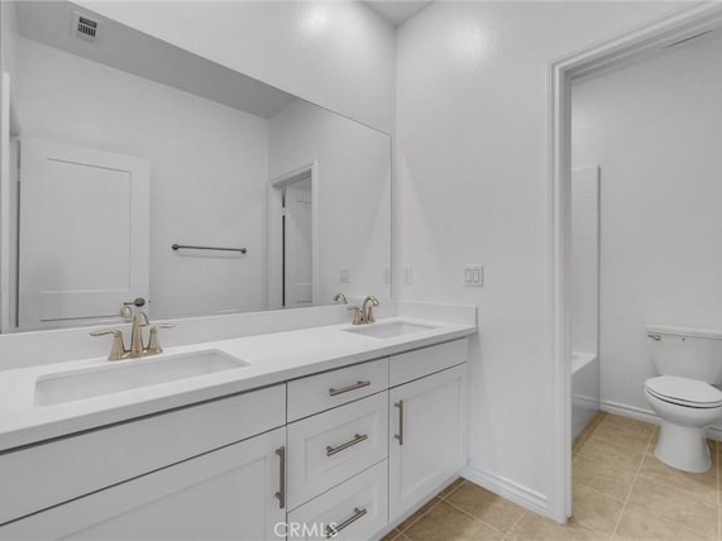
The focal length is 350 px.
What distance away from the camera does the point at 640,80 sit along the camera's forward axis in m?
2.43

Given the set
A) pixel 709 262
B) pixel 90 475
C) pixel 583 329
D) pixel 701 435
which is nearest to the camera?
pixel 90 475

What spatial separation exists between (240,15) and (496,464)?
238 cm

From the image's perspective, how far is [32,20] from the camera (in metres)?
1.14

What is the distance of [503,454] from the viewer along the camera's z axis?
1674mm

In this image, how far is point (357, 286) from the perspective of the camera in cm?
203

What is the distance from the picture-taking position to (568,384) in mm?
1476

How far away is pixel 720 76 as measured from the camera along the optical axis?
213 cm

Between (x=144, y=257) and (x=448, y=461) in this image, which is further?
(x=448, y=461)

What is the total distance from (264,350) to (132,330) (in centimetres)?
44

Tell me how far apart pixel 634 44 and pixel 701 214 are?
1538 millimetres

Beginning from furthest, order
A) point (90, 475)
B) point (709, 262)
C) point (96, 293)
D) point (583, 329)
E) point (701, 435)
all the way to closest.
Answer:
point (583, 329), point (709, 262), point (701, 435), point (96, 293), point (90, 475)

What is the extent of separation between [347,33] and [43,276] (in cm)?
180

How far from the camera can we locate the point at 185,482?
0.86 meters

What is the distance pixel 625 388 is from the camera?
8.24 feet

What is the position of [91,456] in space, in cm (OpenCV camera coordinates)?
(-56, 39, 74)

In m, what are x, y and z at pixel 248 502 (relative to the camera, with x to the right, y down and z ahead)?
(-0.31, 0.63, 0.96)

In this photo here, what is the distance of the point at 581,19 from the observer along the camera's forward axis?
4.67ft

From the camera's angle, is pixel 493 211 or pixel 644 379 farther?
pixel 644 379

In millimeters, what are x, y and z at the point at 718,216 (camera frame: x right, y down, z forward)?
(2259, -339, 2138)

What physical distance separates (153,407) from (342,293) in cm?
123

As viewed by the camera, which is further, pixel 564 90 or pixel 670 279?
pixel 670 279

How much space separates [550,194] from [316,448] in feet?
4.48
